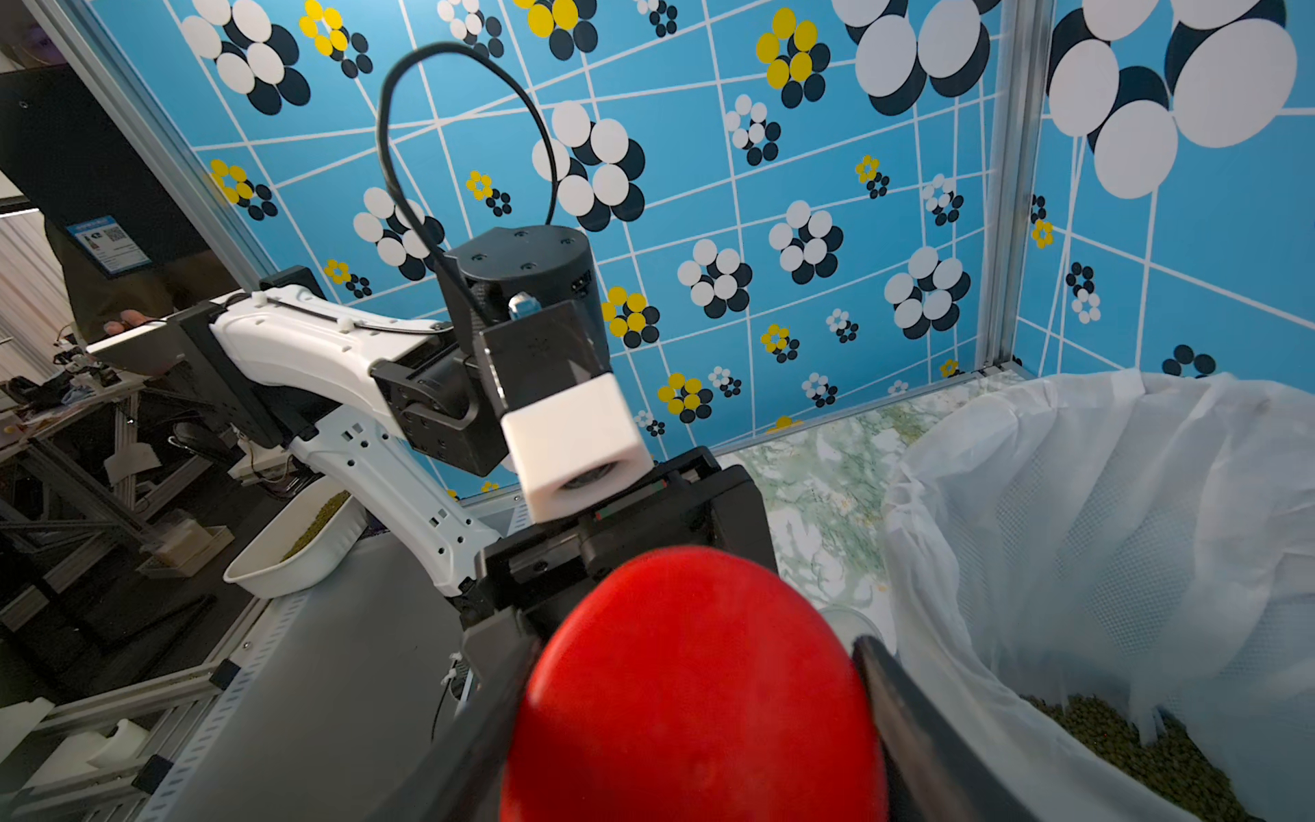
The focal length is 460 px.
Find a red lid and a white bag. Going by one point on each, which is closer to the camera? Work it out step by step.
Red lid: at (696, 703), depth: about 7.3 cm
White bag: at (1103, 506), depth: about 30.7 cm
Comparison: 7.3 < 30.7
Closer to the camera: red lid
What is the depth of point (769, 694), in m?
0.074
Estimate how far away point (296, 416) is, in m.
0.384
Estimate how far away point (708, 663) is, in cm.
7.6
